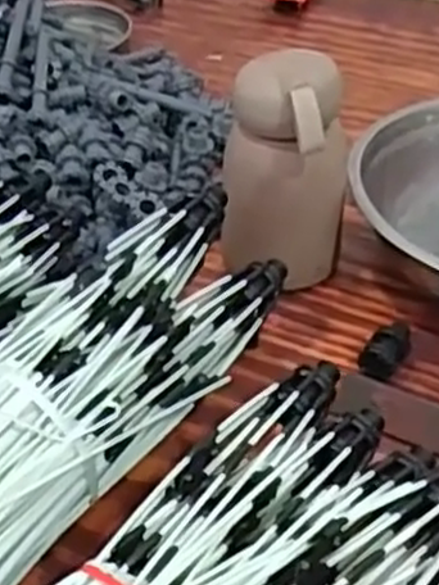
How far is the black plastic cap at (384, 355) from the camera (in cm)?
56.0
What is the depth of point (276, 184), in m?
0.54
